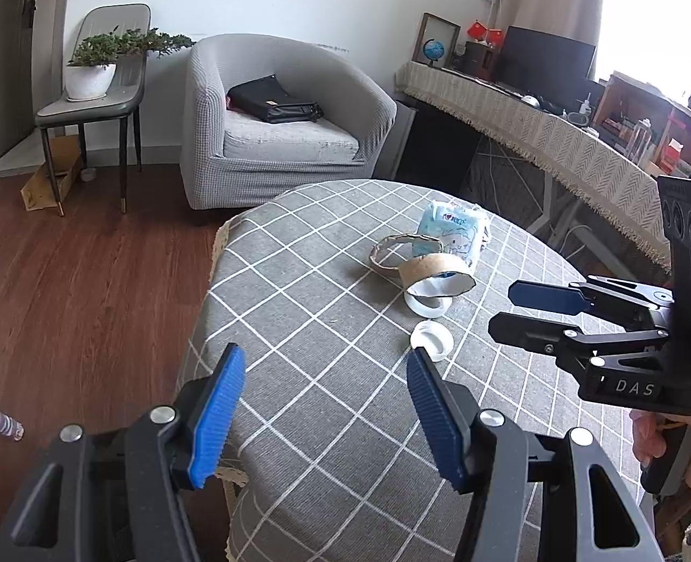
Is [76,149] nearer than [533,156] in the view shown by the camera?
No

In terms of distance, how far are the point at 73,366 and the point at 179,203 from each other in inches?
31.22

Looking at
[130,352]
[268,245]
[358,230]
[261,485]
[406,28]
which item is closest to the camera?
[261,485]

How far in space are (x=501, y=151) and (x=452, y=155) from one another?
10.60 inches

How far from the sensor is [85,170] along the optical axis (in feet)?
3.731

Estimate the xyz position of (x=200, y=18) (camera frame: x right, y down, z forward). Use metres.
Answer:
(-0.614, -1.143, 1.006)

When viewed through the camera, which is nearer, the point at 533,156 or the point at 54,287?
the point at 54,287

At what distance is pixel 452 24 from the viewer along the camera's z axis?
1335 millimetres

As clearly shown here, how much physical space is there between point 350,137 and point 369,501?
1.154 meters

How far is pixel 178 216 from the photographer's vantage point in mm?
1120

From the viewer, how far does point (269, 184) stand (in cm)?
104.9

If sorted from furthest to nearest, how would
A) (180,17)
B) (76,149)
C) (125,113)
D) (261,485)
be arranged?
(76,149) > (180,17) > (125,113) > (261,485)

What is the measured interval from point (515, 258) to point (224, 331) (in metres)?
0.351

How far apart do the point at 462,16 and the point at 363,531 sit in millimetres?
2082

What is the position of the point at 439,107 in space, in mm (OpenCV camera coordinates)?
(439, -781, 1319)

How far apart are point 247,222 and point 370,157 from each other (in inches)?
38.41

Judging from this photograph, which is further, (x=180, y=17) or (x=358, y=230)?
(x=180, y=17)

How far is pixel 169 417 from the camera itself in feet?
0.240

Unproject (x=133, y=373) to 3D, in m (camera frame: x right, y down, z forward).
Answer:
(-0.494, 0.225, 0.645)

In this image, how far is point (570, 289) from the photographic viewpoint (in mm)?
183

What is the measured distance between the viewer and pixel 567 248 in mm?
1097

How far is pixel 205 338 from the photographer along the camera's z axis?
193 mm

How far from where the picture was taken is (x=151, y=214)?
109.2 cm
